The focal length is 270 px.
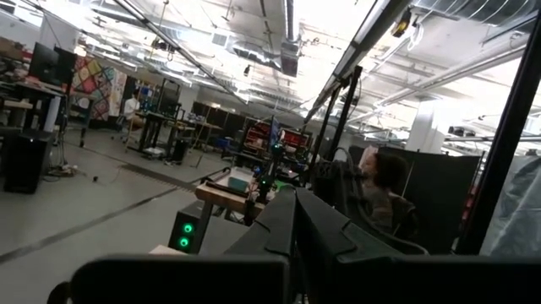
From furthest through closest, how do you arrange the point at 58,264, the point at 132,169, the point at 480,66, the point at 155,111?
the point at 155,111
the point at 132,169
the point at 480,66
the point at 58,264

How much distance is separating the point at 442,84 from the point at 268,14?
2.750 m

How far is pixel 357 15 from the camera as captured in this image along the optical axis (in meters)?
3.249

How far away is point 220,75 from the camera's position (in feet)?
18.736

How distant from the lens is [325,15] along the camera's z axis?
11.405 feet

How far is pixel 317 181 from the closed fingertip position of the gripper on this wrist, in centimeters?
49.4

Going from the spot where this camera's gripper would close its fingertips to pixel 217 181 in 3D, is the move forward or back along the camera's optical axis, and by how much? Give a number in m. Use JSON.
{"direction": "forward", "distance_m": 1.851}

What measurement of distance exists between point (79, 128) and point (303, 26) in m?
4.934

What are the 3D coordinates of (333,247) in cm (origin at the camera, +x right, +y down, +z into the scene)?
(1.4, 2.1, 6.2)

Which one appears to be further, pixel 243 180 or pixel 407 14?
pixel 407 14

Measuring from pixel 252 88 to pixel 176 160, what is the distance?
2175mm

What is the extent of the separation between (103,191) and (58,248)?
4.552 feet

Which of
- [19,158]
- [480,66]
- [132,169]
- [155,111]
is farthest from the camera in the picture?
[155,111]

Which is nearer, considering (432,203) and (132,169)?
(432,203)

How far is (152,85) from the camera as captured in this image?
221.27 inches

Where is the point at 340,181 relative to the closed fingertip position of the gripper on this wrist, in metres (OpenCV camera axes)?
(0.111, 0.031, 0.379)

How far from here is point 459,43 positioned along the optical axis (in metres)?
3.233

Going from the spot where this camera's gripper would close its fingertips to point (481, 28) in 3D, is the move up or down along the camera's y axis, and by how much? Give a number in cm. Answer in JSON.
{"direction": "up", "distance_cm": 135.7}

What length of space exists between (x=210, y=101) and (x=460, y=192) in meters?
4.690

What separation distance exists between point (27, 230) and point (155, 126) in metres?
3.745

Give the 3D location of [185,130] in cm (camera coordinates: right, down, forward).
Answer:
(-183.0, -50.1, 577.7)

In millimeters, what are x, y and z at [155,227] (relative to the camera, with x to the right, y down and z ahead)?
(-1227, 776, 2876)

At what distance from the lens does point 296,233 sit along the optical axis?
0.089m

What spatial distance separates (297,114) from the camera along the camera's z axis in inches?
222.98

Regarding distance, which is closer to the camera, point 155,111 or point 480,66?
point 480,66

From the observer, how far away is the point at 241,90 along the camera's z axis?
5.708 m

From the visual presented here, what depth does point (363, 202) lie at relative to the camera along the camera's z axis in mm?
449
